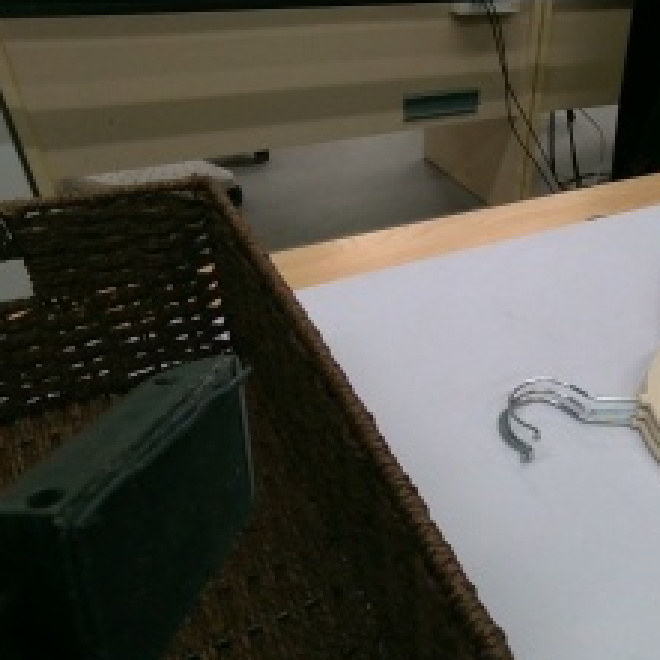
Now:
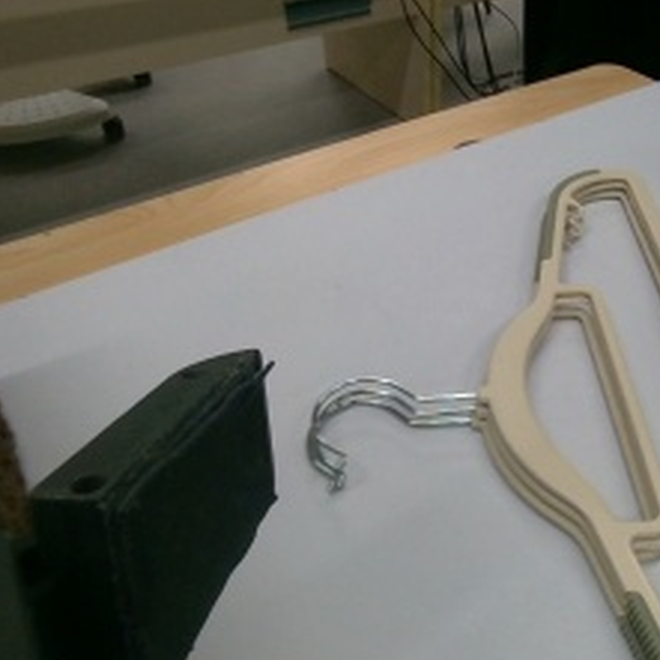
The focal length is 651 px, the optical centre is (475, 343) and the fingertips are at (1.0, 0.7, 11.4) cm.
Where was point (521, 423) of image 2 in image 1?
out of view
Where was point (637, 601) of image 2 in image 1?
out of view
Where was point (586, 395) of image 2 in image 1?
out of view
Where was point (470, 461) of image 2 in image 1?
[633, 451]
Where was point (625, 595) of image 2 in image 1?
out of view
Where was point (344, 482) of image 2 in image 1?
[533, 456]
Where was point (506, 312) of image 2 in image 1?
[651, 345]
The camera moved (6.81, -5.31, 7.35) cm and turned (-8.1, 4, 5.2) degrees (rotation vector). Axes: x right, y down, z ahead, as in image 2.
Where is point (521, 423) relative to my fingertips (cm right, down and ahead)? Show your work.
Same point in image 1: out of view, so can't triangulate
Estimated depth ≈ 30.3 cm
Right of the camera = (x − centre x) × depth ÷ focal length = (521 − 475) × 30.3 ÷ 651 = 2.1 cm
Down from the camera = (y − centre y) × depth ÷ focal length = (423 − 343) × 30.3 ÷ 651 = 3.7 cm
From the fingertips = (right, down, depth) − fingertips = (2.1, 3.7, 30.3) − (1.0, 0.7, 11.4) = (1.1, 3.0, 18.9) cm
Between the fingers? no
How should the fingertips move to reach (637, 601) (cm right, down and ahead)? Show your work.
Same point in image 1: out of view, so can't triangulate
Estimated depth ≈ 24.3 cm
Right of the camera = (x − centre x) × depth ÷ focal length = (637 − 475) × 24.3 ÷ 651 = 6.0 cm
Down from the camera = (y − centre y) × depth ÷ focal length = (601 − 343) × 24.3 ÷ 651 = 9.6 cm
From the fingertips = (right, down, depth) − fingertips = (6.0, 9.6, 24.3) − (1.0, 0.7, 11.4) = (5.0, 8.9, 12.9) cm
Between the fingers? no
